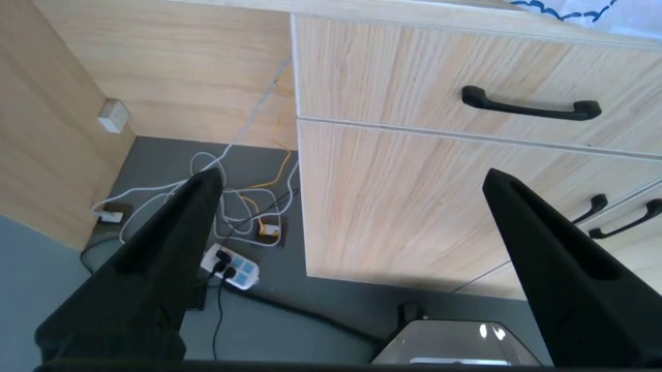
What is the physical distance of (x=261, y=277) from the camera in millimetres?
1009

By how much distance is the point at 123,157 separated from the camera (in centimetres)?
113.8

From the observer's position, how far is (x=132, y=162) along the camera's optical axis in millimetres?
1142

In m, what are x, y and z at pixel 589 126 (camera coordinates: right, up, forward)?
(0.264, 0.065, 0.345)

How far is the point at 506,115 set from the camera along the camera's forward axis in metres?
0.342

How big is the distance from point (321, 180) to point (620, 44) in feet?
1.122

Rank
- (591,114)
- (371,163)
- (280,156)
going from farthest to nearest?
1. (280,156)
2. (371,163)
3. (591,114)

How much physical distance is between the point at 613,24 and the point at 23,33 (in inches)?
41.88

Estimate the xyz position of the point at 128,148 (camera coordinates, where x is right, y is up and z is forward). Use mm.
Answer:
(-681, 143, 1157)

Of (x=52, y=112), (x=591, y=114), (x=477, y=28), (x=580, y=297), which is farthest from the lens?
(x=52, y=112)

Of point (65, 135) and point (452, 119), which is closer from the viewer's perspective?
point (452, 119)

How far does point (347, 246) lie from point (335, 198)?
0.218m

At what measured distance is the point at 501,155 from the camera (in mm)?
403

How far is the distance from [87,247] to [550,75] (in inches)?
47.28

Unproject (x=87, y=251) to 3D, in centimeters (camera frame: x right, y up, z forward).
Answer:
(-72.2, -18.3, 101.6)

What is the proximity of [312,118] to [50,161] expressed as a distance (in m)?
0.861

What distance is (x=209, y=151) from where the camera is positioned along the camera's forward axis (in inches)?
46.24

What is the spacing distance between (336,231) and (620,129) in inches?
17.54

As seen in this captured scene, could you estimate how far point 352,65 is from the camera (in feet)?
1.005

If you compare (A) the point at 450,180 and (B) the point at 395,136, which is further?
(A) the point at 450,180

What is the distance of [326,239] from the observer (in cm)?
69.9

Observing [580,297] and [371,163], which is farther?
[371,163]

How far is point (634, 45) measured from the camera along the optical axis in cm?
26.4
